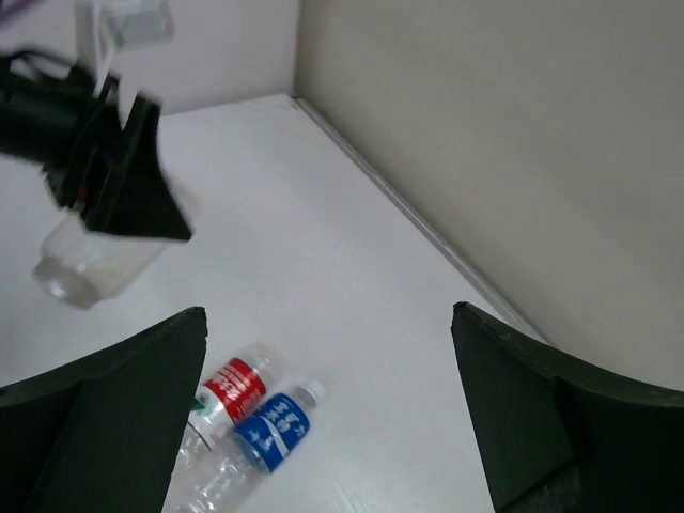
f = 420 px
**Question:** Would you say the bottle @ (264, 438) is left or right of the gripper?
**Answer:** left

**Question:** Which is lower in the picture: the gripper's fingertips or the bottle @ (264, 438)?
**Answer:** the bottle @ (264, 438)

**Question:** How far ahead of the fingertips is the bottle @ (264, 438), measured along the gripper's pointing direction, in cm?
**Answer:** 6.4

